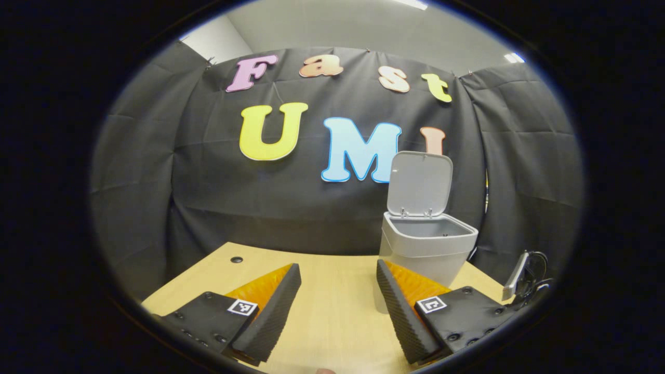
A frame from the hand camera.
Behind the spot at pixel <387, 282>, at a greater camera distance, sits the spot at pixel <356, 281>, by 43.4 cm.
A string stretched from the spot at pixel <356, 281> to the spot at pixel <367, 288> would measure 5.9 cm.
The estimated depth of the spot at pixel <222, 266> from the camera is 52.5 cm.
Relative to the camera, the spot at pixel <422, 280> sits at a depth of 9.6 cm.
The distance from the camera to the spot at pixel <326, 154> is 70.4 cm.
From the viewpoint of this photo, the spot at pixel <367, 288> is 49.3 cm away.
